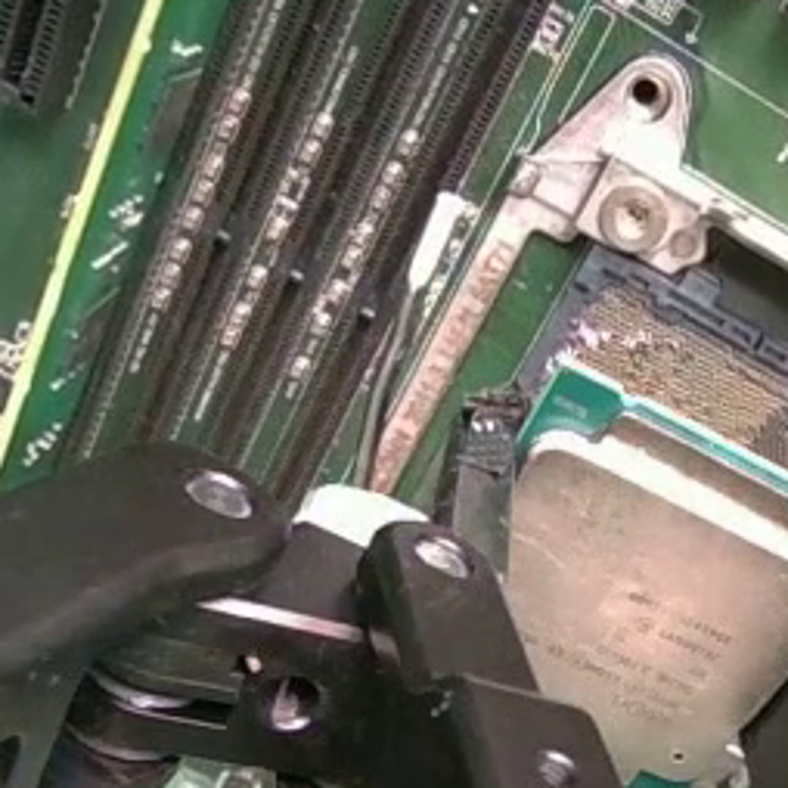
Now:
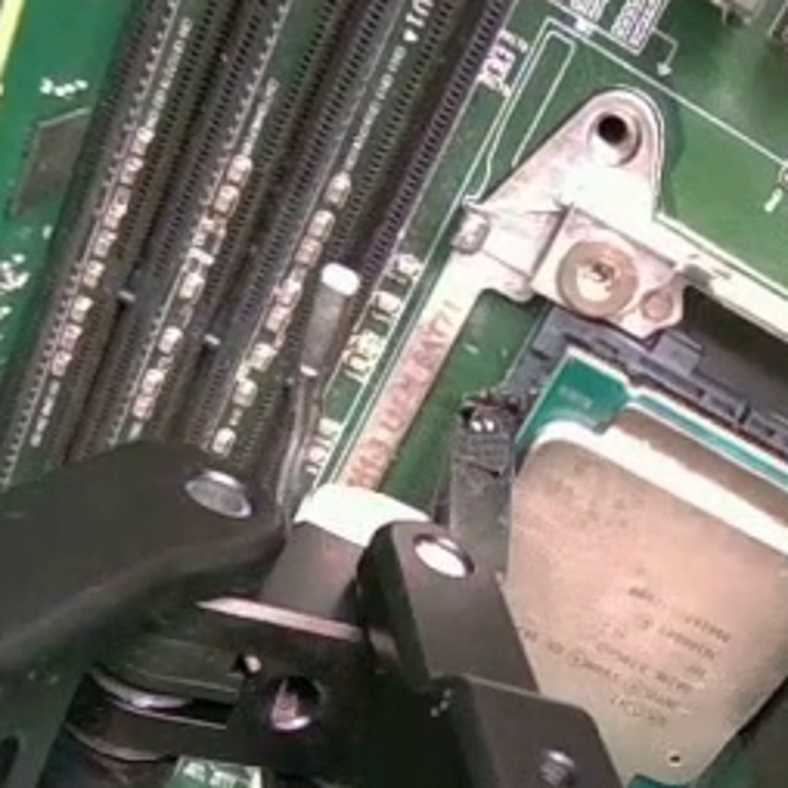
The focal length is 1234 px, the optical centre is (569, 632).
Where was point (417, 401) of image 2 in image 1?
[472, 331]
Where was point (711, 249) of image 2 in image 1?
[731, 195]
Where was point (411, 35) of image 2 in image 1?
[473, 8]
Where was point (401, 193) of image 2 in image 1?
[463, 145]
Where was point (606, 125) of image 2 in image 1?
[640, 87]
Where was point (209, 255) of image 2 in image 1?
[294, 202]
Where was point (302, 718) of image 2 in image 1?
on the gripper
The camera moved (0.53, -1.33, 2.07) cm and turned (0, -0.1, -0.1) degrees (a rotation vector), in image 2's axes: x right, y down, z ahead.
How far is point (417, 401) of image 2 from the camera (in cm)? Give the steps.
Match in image 1: (472, 331)
Lens distortion: small
Corrected for the turn = (472, 331) rotated by (0, 0.1, 0.1) degrees = (475, 331)
Parallax in y = 331 - 401 = -70 px
Pixels from centre = 331 - 632 = -301 px
Depth = (focal length * move down - pixels from centre * move ahead) / parallax = (1234 * (-1.33) - (-301) * 2.07) / (-70) = (-1641.22 - (-623.07)) / (-70) = -1018.15 / (-70) = 14.5 cm
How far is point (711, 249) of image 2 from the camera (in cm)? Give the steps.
Match in image 1: (731, 195)
Lens distortion: small
Corrected for the turn = (731, 195) rotated by (0, 0.1, 0.1) degrees = (734, 195)
Parallax in y = 195 - 249 = -54 px
Pixels from centre = 195 - 632 = -437 px
Depth = (focal length * move down - pixels from centre * move ahead) / parallax = (1234 * (-1.33) - (-437) * 2.07) / (-54) = (-1641.22 - (-904.59)) / (-54) = -736.63 / (-54) = 13.6 cm
